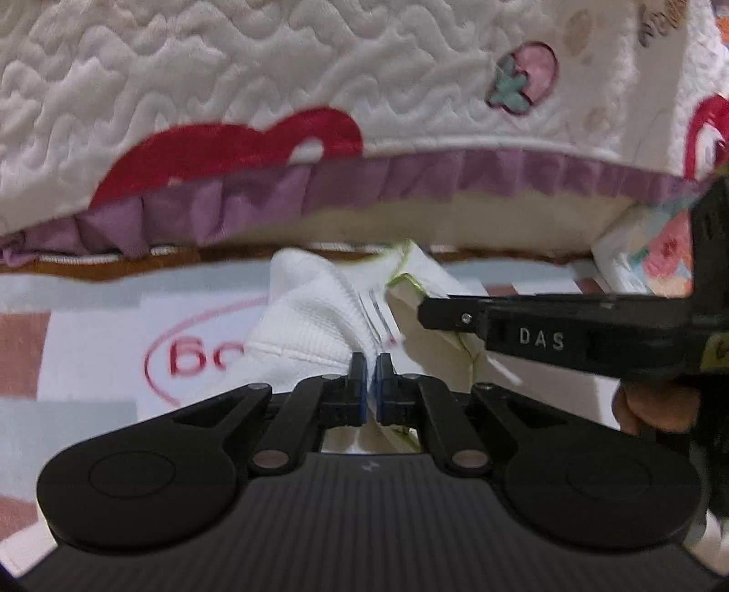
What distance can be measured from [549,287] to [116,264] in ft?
1.393

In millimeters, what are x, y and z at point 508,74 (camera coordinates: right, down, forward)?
(101, -157, 205)

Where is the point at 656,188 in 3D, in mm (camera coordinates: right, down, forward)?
(385, -130, 330)

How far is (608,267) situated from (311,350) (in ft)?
1.653

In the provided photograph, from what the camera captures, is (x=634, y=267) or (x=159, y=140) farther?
(x=634, y=267)

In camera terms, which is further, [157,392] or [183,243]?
[183,243]

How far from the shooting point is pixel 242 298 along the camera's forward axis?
0.720 ft

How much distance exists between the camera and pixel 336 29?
155mm

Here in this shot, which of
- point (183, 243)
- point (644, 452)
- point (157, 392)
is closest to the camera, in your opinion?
point (644, 452)

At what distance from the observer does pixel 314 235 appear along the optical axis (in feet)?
0.872

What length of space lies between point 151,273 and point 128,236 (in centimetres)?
3.3

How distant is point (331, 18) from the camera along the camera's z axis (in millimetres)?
149

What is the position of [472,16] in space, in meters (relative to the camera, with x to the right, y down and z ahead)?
(0.065, -0.175, 0.166)

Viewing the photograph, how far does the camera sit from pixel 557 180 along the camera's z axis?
288 millimetres

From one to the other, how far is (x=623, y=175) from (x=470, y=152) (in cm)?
22.6

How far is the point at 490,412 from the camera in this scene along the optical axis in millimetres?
77

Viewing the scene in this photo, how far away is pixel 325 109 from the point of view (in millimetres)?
191

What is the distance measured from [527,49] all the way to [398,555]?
0.288 m

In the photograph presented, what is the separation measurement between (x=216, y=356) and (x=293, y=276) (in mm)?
68

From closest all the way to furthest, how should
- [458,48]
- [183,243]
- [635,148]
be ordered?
[458,48]
[183,243]
[635,148]

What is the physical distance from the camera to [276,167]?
20.9 cm

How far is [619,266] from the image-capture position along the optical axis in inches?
18.12

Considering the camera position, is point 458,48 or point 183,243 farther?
point 183,243
